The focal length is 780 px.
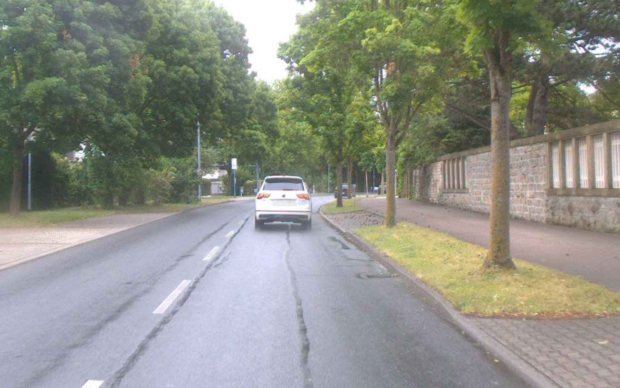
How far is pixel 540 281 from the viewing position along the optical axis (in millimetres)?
10056

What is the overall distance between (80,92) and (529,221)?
1406cm

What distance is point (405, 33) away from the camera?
21.4 meters

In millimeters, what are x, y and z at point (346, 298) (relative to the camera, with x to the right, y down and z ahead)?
(482, 1329, 10434)

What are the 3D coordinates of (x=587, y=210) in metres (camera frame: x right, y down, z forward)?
(6.78, 0.39, 19.17)

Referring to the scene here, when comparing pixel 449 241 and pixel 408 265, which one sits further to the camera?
pixel 449 241

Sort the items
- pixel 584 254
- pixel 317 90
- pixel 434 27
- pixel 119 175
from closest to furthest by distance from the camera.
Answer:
1. pixel 584 254
2. pixel 434 27
3. pixel 119 175
4. pixel 317 90

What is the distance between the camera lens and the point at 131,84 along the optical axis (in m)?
26.3

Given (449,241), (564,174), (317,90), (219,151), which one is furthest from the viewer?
(219,151)

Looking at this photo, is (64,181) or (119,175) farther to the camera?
(64,181)

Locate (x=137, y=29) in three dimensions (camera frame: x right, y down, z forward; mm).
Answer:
(-6106, -5551, 27336)

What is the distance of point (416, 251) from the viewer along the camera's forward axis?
15.5 meters

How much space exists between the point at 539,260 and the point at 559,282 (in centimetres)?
315

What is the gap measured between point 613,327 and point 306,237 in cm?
1356

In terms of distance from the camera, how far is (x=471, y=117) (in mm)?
32529

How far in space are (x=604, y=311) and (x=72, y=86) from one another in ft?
62.5

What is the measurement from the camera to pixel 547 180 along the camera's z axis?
2195 centimetres

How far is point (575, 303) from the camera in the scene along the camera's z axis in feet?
28.9

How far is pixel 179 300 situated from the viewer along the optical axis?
990 centimetres

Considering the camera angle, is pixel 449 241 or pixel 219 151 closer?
pixel 449 241

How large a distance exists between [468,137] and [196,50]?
1367 centimetres

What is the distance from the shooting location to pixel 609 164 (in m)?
18.0

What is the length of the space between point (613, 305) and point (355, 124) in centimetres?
2991
